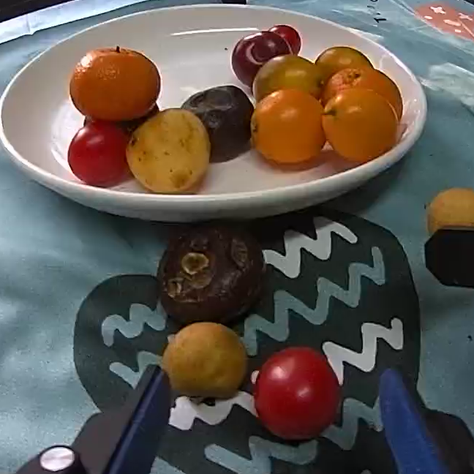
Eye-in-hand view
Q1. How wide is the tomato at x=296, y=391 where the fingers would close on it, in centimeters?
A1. 2.8 cm

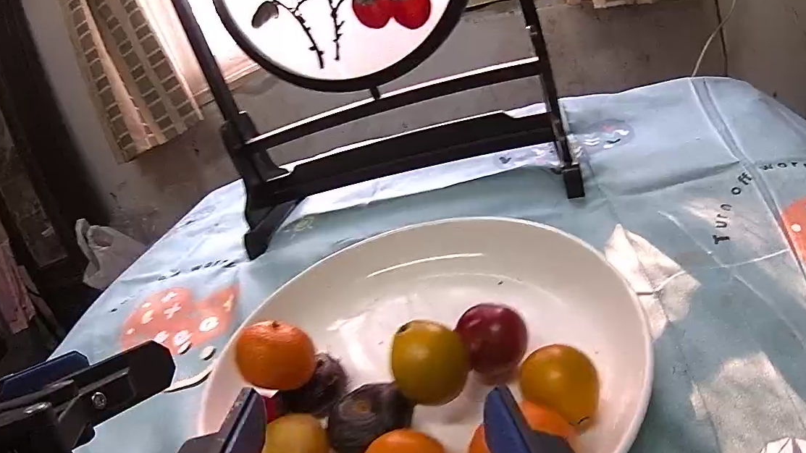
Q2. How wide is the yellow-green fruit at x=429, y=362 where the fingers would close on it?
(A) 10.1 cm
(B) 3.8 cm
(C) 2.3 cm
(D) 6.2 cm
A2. B

